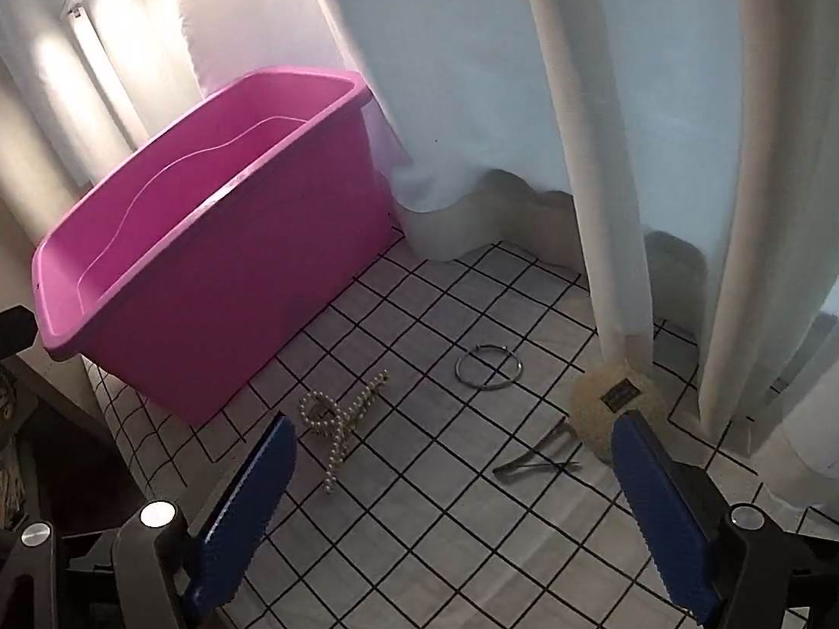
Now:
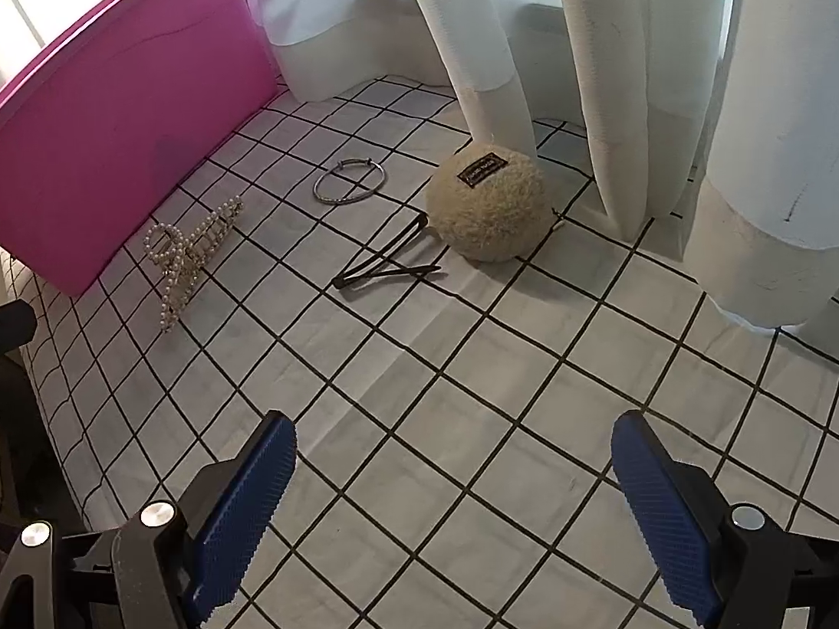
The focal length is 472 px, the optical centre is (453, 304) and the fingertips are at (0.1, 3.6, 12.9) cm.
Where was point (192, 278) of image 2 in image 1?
[344, 442]
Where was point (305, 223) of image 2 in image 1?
[452, 404]
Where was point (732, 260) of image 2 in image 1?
[790, 477]
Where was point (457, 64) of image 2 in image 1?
[609, 301]
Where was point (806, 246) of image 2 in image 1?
[838, 481]
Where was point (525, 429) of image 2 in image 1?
[640, 585]
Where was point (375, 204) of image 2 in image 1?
[515, 395]
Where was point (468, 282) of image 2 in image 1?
[600, 476]
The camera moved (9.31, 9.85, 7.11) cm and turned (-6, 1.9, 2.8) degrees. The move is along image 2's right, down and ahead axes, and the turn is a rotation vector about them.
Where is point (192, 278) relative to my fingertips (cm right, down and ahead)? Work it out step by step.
Match in image 1: (344, 442)
Lens distortion: too large to triangulate
Estimated depth ≈ 30.2 cm
Right of the camera ≈ -18.8 cm
Down from the camera ≈ -1.9 cm
Offset = (right, down, depth) - fingertips = (-18.8, -1.9, 30.2) - (0.1, 3.6, 12.9) = (-18.9, -5.5, 17.3) cm
Would closing now pinch that exact spot? no
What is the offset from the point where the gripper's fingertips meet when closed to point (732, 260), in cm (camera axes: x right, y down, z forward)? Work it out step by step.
Match in image 1: (790, 477)
Lens distortion: too large to triangulate
Estimated depth ≈ 19.5 cm
Right of the camera ≈ 13.2 cm
Down from the camera ≈ -2.1 cm
Offset = (right, down, depth) - fingertips = (13.2, -2.1, 19.5) - (0.1, 3.6, 12.9) = (13.1, -5.7, 6.6) cm
Would closing now pinch that exact spot? no
